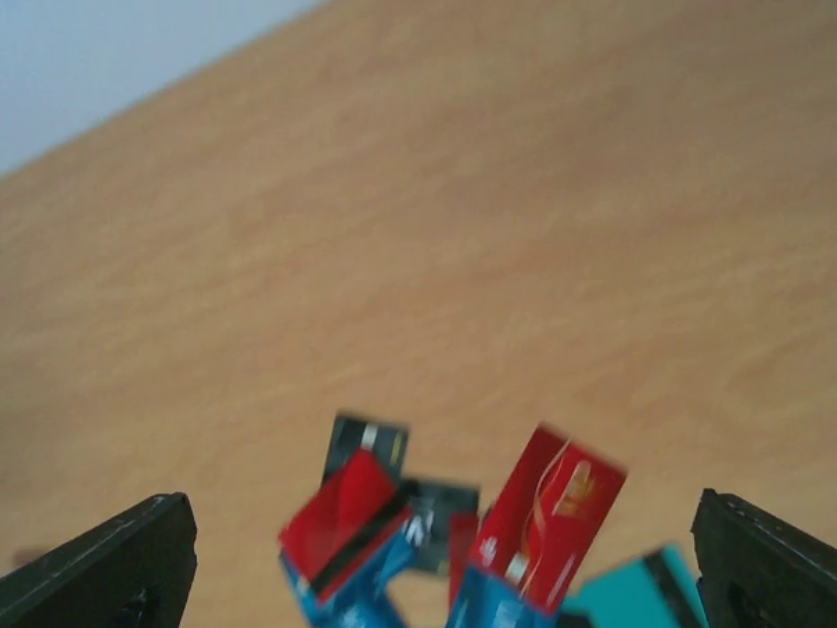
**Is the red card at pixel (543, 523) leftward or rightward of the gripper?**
right

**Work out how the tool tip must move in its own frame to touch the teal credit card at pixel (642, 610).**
0.098 metres to the right / 0.168 metres down / 0.109 metres forward

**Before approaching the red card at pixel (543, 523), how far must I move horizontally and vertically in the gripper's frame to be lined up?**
0.054 metres to the right / 0.149 metres down

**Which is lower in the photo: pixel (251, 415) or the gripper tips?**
the gripper tips

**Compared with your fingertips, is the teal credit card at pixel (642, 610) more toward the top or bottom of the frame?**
bottom

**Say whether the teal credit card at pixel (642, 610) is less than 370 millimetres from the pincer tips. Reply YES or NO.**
YES

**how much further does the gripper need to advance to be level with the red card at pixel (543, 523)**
~0.147 metres

